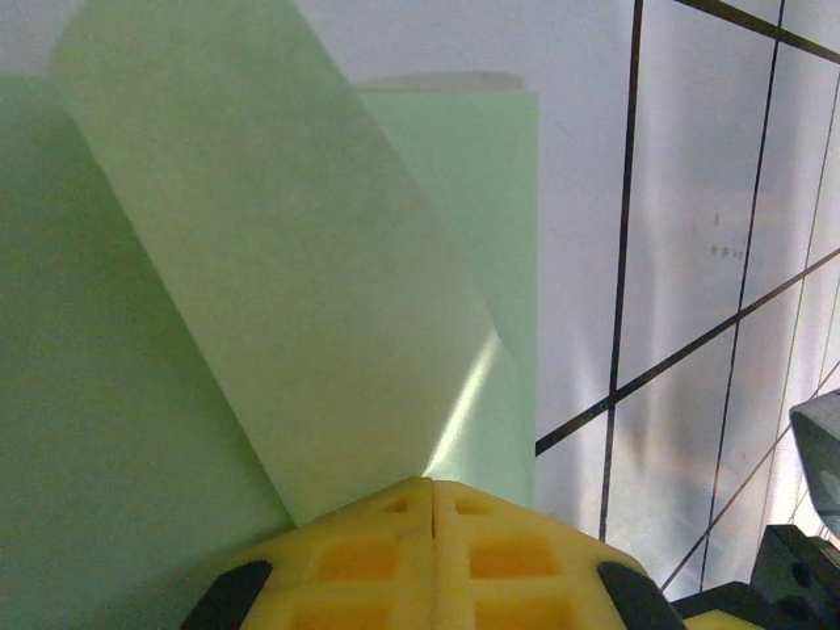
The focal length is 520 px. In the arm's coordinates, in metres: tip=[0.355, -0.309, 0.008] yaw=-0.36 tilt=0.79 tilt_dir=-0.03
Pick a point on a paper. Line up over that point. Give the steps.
Paper: at (319, 282)
Where the gripper would land: (421, 504)
Offset right in the picture: about -0.021 m
Offset up in the picture: about 0.044 m
Picture right, in the arm's axes = (cos(yaw), sin(yaw)) = (cos(-0.36), sin(-0.36)) = (0.936, -0.352)
Picture up, in the arm's axes = (-sin(yaw), cos(yaw)) = (0.352, 0.936)
Move = offset right * picture right + offset up * picture up = -0.021 * (0.936, -0.352) + 0.044 * (0.352, 0.936) = (-0.004, 0.049) m
Goal = tip + move = (0.355, -0.309) + (-0.004, 0.049) = (0.351, -0.260) m
Distance to move = sqrt((-0.004)^2 + 0.049^2) = 0.049 m
Lined up already (within 0.02 m)? 0.049 >= 0.02, so no
